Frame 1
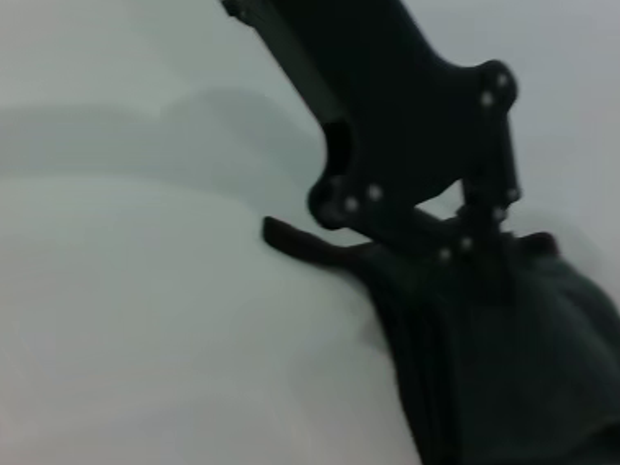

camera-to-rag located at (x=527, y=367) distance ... 14.1 inches.
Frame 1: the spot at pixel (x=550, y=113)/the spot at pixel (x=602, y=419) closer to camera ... The spot at pixel (x=602, y=419).
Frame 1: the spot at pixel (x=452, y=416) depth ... 14.0 inches.
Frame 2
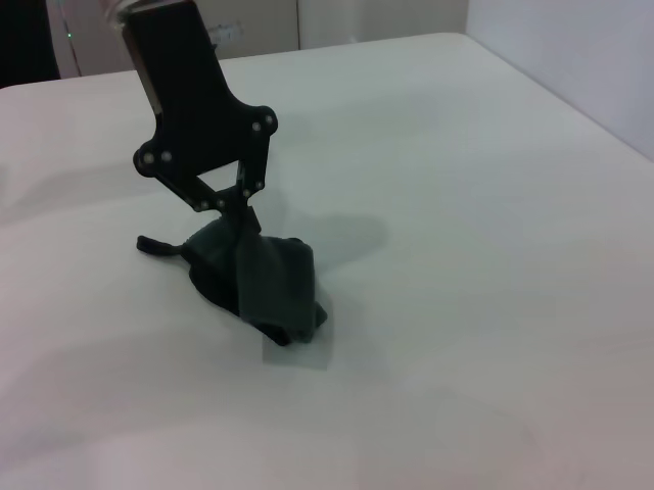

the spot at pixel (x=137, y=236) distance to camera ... 18.7 inches.
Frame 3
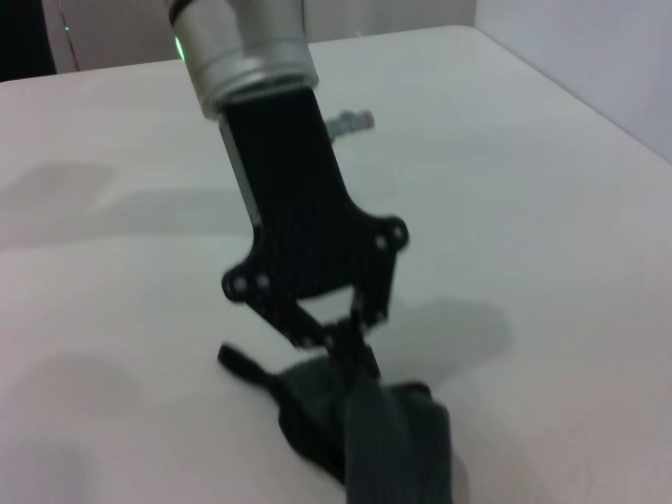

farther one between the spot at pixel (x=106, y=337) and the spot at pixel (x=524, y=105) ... The spot at pixel (x=524, y=105).
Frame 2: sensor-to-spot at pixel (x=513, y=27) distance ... 28.4 inches.
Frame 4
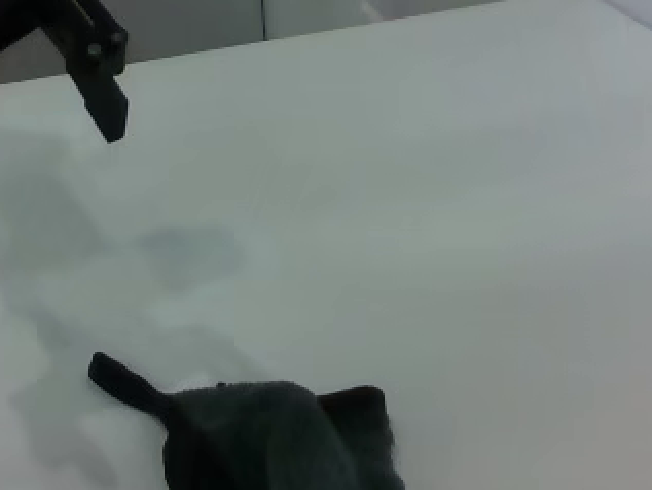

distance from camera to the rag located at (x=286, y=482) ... 16.4 inches.
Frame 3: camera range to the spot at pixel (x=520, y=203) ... 20.4 inches.
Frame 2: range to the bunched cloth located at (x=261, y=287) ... 14.6 inches.
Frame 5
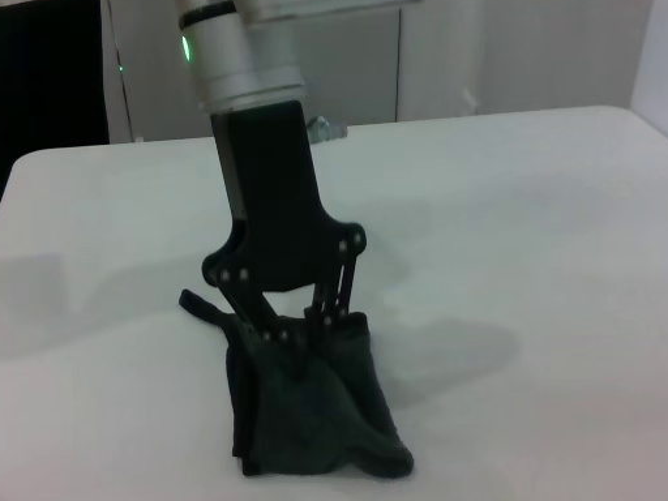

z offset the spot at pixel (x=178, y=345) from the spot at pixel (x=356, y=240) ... 3.1 inches.
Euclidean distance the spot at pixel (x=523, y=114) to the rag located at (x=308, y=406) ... 18.5 inches.
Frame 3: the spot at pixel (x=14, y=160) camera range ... 21.8 inches.
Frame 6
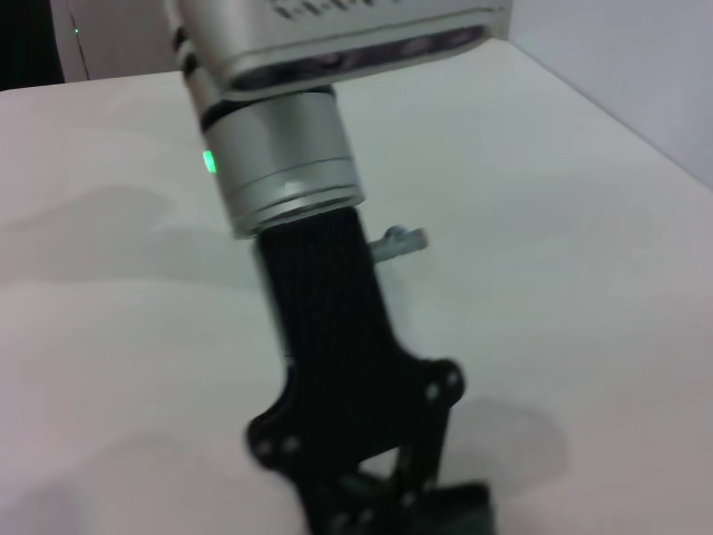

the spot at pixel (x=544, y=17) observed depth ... 29.1 inches.
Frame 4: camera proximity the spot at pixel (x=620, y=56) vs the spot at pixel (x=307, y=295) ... The spot at pixel (x=307, y=295).
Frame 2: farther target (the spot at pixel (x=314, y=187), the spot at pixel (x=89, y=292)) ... The spot at pixel (x=314, y=187).
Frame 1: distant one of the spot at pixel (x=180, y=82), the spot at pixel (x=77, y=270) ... The spot at pixel (x=180, y=82).
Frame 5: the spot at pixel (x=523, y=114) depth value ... 30.5 inches.
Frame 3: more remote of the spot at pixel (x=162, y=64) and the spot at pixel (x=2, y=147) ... The spot at pixel (x=162, y=64).
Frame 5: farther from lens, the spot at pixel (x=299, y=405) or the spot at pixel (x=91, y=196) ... The spot at pixel (x=91, y=196).
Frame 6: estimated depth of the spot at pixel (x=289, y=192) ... 10.0 inches.
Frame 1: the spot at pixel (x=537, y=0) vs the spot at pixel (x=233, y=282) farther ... The spot at pixel (x=537, y=0).
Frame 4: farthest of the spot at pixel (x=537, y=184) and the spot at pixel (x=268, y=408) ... The spot at pixel (x=537, y=184).
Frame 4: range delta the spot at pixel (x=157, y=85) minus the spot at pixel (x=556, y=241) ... 6.4 inches.
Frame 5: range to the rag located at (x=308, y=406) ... 15.9 inches.
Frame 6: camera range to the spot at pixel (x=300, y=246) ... 10.2 inches.
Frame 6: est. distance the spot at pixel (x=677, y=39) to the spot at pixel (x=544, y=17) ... 7.8 inches.
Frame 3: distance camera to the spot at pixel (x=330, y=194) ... 11.0 inches.
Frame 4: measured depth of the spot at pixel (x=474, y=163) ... 26.4 inches.
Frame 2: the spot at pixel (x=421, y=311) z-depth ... 16.4 inches.
